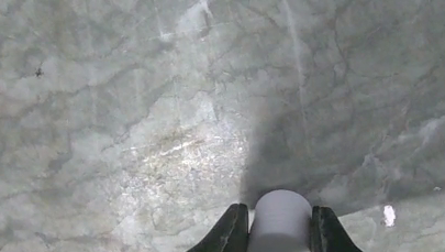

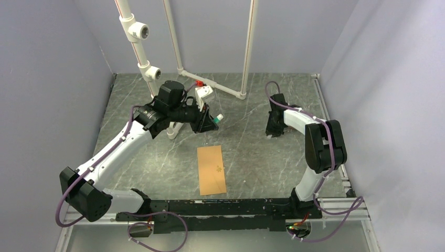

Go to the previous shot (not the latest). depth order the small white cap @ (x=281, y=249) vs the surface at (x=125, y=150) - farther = surface at (x=125, y=150)
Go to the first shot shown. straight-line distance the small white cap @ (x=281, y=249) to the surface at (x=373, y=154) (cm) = 3.9
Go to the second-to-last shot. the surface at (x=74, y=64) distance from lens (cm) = 14.6
